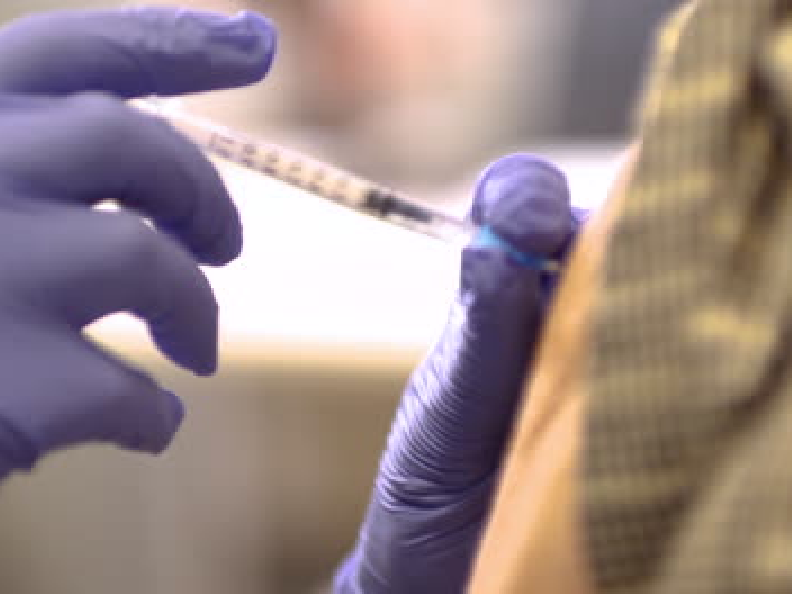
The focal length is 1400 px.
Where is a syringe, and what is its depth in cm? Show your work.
Pixel: (334, 185)
Endpoints: (131, 104), (554, 271)
Apparent size = √((554 - 131)² + (271 - 104)²) = 455 px
Real size ≈ 9.0 cm
Depth = focal length · real size / apparent size = 1400 · 9.0 / 455 = 27.7 cm
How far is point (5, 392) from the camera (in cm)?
24.0
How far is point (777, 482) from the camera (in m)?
0.184
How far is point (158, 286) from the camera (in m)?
0.256
